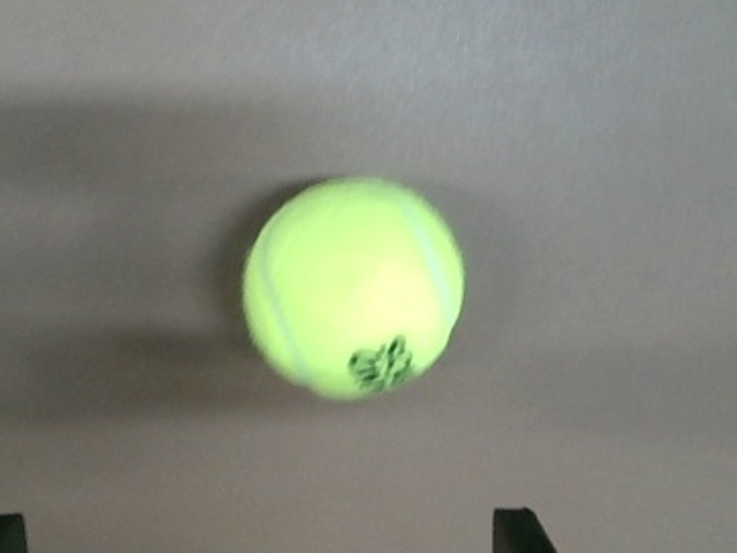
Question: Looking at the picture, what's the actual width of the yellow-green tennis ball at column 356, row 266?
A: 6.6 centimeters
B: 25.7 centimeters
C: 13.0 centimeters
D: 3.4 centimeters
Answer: A

